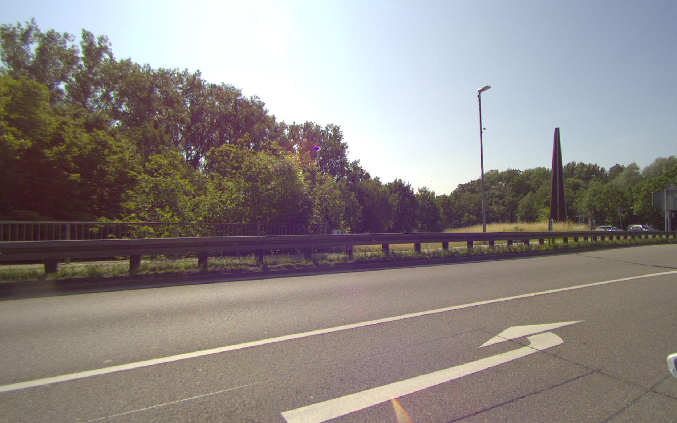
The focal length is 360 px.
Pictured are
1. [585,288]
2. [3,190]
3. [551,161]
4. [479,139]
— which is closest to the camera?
[585,288]

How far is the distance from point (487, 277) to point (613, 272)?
181 inches

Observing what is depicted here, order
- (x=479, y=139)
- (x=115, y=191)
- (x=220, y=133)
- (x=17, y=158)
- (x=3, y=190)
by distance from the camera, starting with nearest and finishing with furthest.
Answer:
(x=17, y=158), (x=3, y=190), (x=115, y=191), (x=479, y=139), (x=220, y=133)

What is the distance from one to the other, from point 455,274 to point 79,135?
15.4m

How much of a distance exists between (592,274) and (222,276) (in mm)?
9660

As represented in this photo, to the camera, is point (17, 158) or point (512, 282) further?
point (17, 158)

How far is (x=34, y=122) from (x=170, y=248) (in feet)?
32.6

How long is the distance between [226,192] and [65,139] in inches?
287

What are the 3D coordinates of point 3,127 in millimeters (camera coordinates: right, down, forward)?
(-10793, -2606, 11536)

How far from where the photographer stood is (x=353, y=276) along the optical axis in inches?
325

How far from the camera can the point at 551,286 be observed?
7.93 metres

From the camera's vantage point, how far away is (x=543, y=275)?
923 centimetres

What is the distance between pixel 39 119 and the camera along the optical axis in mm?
13057

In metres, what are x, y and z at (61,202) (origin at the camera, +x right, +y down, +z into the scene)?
(-10.41, -0.33, 13.44)

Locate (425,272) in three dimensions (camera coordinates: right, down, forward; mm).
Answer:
(2216, 1492, 9135)

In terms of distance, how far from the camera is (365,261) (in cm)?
969

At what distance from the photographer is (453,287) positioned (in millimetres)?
7525

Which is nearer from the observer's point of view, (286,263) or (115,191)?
(286,263)

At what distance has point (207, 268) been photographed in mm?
7628

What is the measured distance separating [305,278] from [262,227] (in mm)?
4587

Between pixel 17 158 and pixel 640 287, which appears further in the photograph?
pixel 17 158

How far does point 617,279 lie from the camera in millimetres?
9046

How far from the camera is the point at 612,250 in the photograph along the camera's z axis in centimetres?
1685
